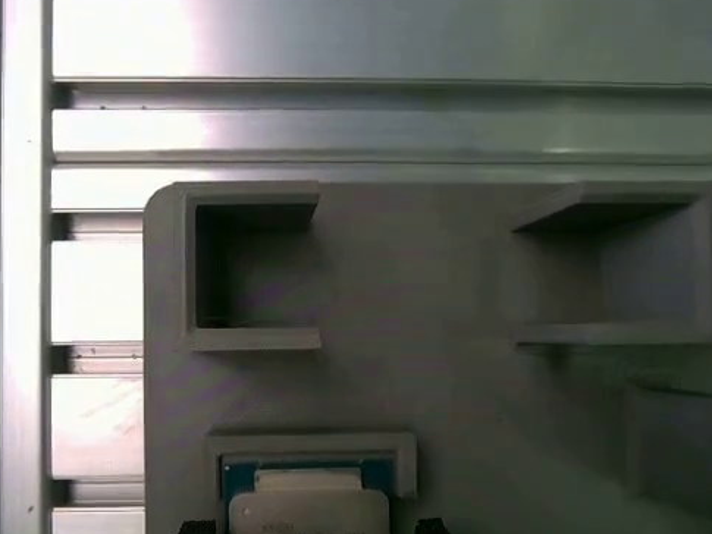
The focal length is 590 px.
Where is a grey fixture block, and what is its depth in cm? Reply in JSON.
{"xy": [624, 258], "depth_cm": 16.0}
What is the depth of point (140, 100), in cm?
17.7
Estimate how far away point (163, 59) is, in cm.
17.6
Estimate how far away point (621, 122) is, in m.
0.181
